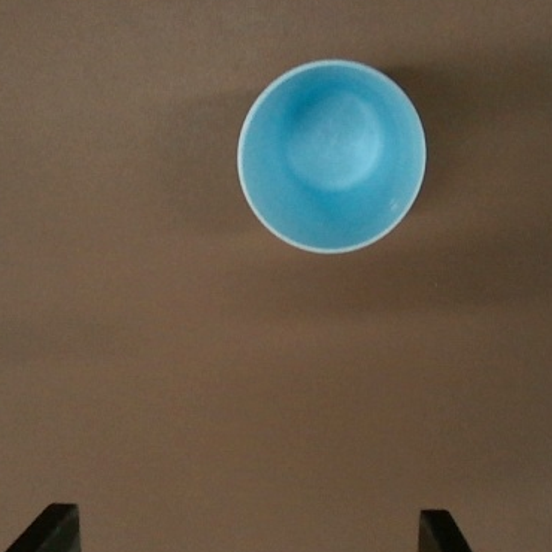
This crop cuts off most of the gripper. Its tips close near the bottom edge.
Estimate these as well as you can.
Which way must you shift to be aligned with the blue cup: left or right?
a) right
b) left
a
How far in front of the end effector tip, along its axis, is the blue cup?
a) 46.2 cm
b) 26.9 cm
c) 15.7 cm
c
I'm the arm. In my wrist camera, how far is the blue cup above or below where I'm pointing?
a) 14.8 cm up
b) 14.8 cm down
a
